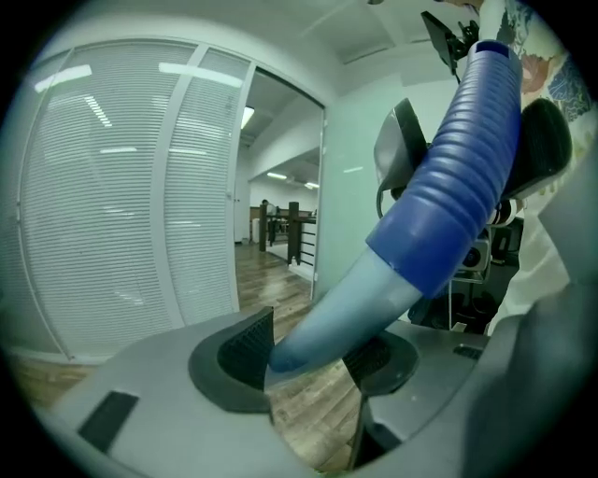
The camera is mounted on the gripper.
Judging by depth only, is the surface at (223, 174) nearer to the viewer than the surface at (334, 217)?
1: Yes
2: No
1
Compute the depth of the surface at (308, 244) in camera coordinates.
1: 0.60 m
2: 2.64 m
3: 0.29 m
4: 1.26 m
2
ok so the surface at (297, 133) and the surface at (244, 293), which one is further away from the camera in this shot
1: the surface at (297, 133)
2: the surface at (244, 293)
1
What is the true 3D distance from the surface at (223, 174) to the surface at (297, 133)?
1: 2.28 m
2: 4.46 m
1
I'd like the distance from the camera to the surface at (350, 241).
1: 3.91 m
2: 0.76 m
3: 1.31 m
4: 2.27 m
3
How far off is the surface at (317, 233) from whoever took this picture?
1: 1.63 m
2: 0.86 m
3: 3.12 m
1
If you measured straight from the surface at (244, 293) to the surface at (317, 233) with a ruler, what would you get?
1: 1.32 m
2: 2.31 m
1
